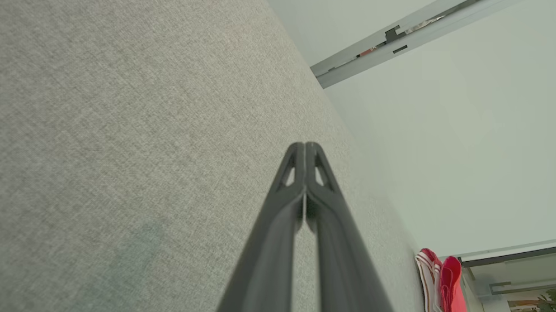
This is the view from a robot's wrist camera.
Calculate the distance from the garment at x=444, y=296 to the point at x=270, y=128. (Unit: centimeters) Roughly is fine. Don't use digits.
forty-five centimetres
Calculate the distance from the point at x=83, y=70 to the point at x=67, y=264. (Unit: centimeters) Roughly is fine. Don't use digits.
nine centimetres
Calculate the distance from the point at x=448, y=244 to the point at x=293, y=96. (Unit: centimeters) Roughly is fine. Don't use digits.
one hundred thirteen centimetres
Calculate the distance from the point at x=386, y=139 to the point at x=123, y=154. (Unit: centimeters) Roughly is fine. Don't use digits.
seventy-eight centimetres
how much further back is the point at x=270, y=128 compared to the point at x=83, y=70
(Unit: centimeters) Roughly is fine. Don't use digits.
eleven centimetres
For this image, determine the depth of the point at x=386, y=139. (Unit: centimeters) Roughly is fine. Don't use digits.
eighty-one centimetres
Work out how far the garment at x=444, y=296 is from the camera's viewpoint. (Unit: centimeters) Roughly is fine. Don't use digits.
forty-six centimetres
